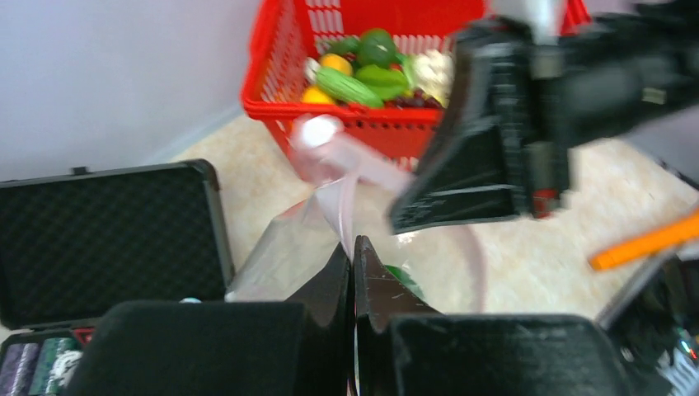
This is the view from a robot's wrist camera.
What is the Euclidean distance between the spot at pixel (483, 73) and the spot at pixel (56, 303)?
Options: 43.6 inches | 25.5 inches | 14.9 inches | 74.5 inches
25.5 inches
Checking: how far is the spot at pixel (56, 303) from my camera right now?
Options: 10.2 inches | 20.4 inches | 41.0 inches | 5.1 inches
20.4 inches
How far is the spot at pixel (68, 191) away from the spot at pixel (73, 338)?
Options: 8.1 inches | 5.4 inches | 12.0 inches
8.1 inches
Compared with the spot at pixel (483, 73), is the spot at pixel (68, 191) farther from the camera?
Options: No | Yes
Yes
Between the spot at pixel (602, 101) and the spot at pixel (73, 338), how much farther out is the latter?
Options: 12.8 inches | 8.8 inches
12.8 inches
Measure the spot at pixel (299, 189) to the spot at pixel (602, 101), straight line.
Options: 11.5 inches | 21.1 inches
21.1 inches
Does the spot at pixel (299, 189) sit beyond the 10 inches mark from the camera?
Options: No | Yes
Yes
